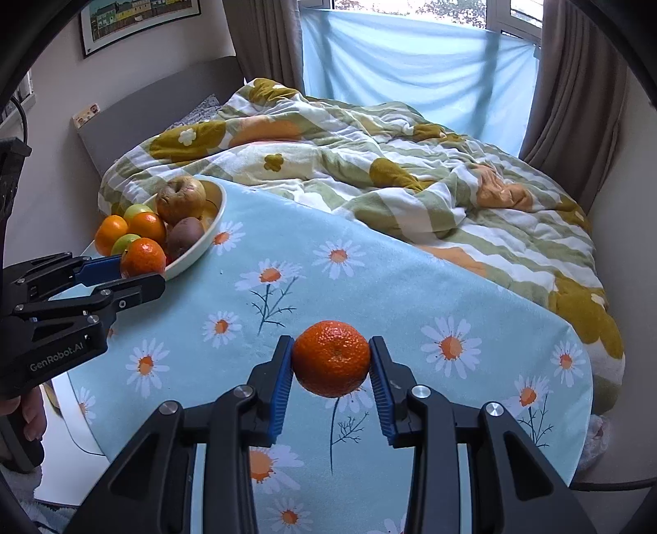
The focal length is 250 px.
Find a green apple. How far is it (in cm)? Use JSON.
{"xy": [124, 242], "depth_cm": 21.0}
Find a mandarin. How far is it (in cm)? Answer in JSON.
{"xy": [329, 355], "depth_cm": 10.2}
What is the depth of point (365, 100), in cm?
119.0
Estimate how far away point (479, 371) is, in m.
0.187
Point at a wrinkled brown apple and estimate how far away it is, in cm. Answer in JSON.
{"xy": [181, 199], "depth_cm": 26.8}
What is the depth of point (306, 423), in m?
0.175
